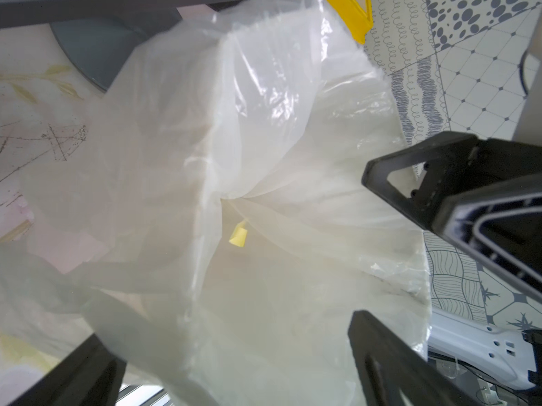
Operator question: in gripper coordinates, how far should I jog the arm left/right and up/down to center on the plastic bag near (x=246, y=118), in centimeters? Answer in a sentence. Shift 0.2 cm to the right and 7.1 cm up.
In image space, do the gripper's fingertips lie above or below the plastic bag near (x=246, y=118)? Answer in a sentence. In the camera image, the gripper's fingertips are below the plastic bag near (x=246, y=118).
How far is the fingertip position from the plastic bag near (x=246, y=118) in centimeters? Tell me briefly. roughly 8.0 cm
